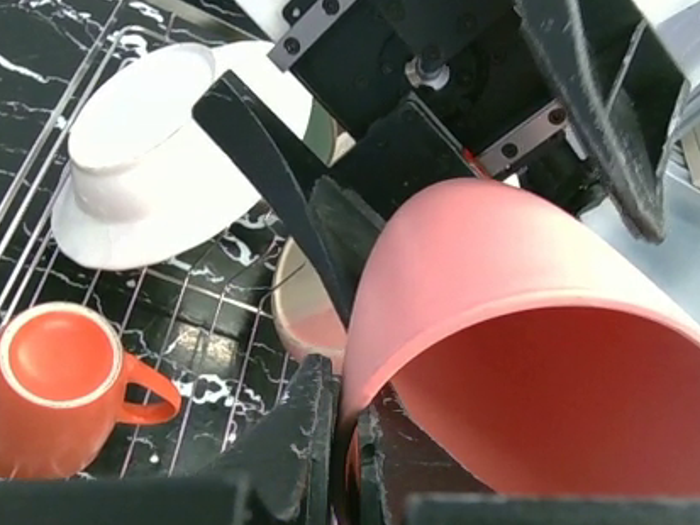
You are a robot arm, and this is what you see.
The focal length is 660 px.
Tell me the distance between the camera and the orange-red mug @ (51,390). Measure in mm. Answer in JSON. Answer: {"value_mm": 316}
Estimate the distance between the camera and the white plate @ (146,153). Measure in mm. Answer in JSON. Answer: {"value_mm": 399}
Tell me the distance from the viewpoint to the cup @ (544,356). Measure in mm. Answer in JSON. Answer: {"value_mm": 181}
